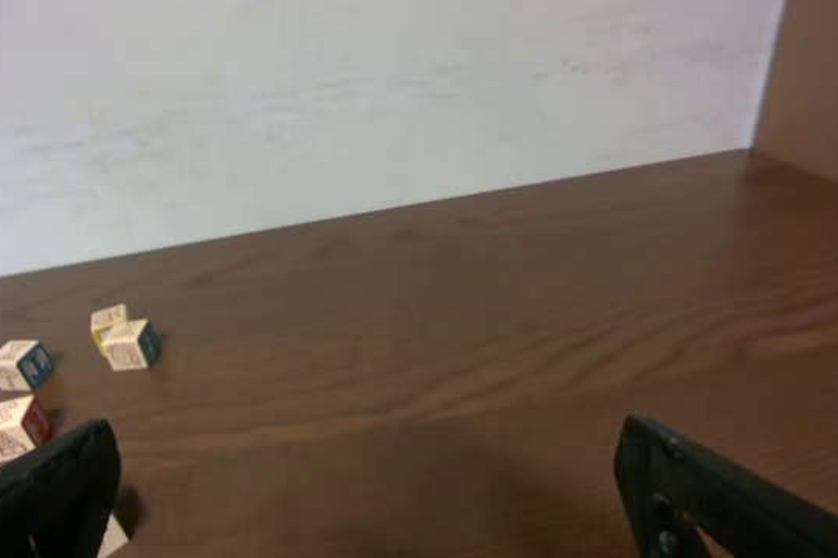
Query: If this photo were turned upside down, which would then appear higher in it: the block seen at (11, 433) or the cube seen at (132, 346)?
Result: the block
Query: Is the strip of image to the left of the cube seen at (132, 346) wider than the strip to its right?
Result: no
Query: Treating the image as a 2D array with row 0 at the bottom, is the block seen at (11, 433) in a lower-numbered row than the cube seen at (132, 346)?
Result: yes
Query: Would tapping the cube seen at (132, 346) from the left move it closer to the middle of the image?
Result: yes
